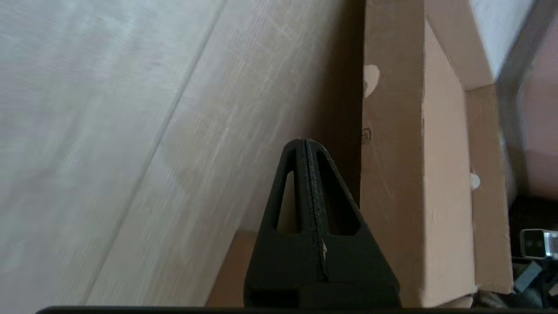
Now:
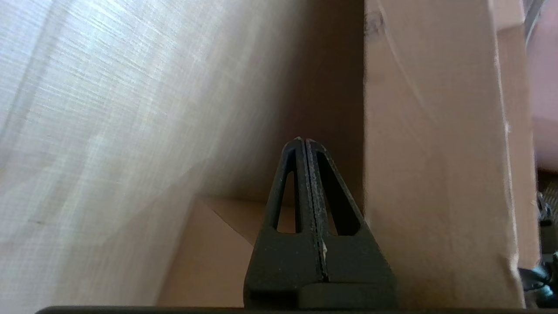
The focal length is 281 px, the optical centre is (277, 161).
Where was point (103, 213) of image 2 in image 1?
[175, 244]
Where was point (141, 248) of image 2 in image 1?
[196, 270]
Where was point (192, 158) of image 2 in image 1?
[235, 205]
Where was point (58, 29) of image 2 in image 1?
[165, 132]
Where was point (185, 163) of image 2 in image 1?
[230, 209]
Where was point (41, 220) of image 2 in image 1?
[140, 249]
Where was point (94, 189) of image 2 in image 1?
[172, 228]
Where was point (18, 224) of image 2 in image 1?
[128, 251]
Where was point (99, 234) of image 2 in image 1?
[171, 259]
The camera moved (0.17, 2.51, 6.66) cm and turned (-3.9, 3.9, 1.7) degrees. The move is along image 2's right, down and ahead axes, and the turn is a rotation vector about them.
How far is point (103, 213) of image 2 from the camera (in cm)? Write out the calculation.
Match in image 1: (175, 244)
Lens distortion: small
With the camera's turn undone = (175, 244) rotated by (3.9, -3.9, -1.7) degrees = (157, 229)
Shift in x = 157 - 103 = 54 px
Pixels from centre = 157 - 277 = -120 px
Depth = (focal length * move right - pixels from centre * move ahead) / shift = (281 * 0.17 - (-120) * 6.66) / 54 = (47.77 - (-799.2)) / 54 = 846.97 / 54 = 15.7 cm
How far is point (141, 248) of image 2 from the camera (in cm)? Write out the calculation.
Match in image 1: (196, 270)
Lens distortion: small
With the camera's turn undone = (196, 270) rotated by (3.9, -3.9, -1.7) degrees = (180, 253)
Shift in x = 180 - 141 = 39 px
Pixels from centre = 180 - 277 = -97 px
Depth = (focal length * move right - pixels from centre * move ahead) / shift = (281 * 0.17 - (-97) * 6.66) / 39 = (47.77 - (-646.02)) / 39 = 693.79 / 39 = 17.8 cm
